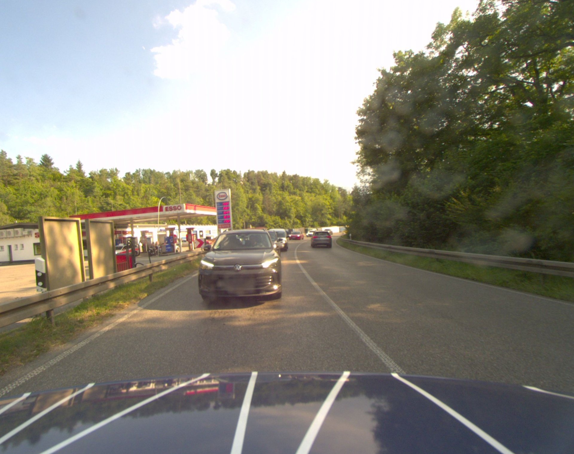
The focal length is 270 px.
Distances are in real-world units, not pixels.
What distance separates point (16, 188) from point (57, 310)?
95.9 m

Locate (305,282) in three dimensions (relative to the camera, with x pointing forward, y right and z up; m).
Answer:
(8.64, 0.50, -1.77)

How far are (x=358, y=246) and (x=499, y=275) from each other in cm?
1455

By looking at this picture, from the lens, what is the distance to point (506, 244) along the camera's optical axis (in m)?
10.6

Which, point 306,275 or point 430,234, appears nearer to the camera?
point 306,275

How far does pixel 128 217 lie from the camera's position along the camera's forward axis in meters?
28.6

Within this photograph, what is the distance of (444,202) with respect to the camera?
15174mm

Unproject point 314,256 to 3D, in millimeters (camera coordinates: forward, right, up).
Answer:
(17331, 1607, -1894)

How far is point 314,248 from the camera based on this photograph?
947 inches

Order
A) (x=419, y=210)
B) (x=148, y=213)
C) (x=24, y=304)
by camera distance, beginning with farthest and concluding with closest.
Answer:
1. (x=148, y=213)
2. (x=419, y=210)
3. (x=24, y=304)

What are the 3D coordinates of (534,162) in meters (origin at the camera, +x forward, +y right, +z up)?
(15.19, 12.08, 3.14)

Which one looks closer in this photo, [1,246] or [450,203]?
[450,203]

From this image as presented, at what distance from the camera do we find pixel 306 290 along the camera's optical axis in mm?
7583

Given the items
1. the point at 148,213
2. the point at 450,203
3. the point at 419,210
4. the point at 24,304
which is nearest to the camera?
the point at 24,304

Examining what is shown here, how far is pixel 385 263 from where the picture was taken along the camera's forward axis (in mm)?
13858

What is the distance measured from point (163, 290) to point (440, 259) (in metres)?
9.70

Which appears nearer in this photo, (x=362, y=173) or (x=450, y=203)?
(x=450, y=203)

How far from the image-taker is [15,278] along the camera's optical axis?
16.3m

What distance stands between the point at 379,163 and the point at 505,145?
1197 centimetres

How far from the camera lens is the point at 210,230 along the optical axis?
72336 millimetres

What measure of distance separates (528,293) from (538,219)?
5035 millimetres

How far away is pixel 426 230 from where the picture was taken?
1643cm

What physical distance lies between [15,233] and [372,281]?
3912cm
